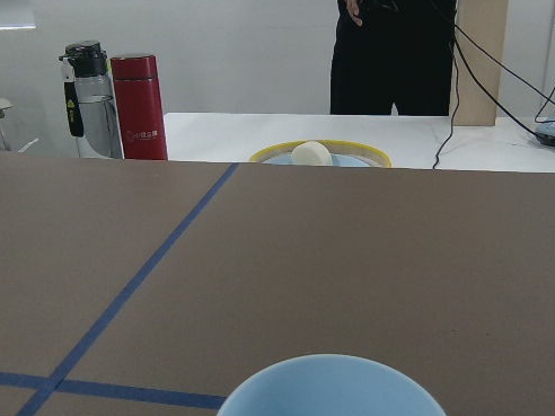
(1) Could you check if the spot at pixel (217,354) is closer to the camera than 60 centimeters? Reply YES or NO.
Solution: YES
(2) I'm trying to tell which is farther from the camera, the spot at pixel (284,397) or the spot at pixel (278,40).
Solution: the spot at pixel (278,40)
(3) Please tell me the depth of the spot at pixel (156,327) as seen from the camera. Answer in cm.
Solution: 36.9 centimeters
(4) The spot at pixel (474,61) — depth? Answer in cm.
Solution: 111.7 centimeters
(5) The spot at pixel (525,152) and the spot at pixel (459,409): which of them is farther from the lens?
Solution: the spot at pixel (525,152)
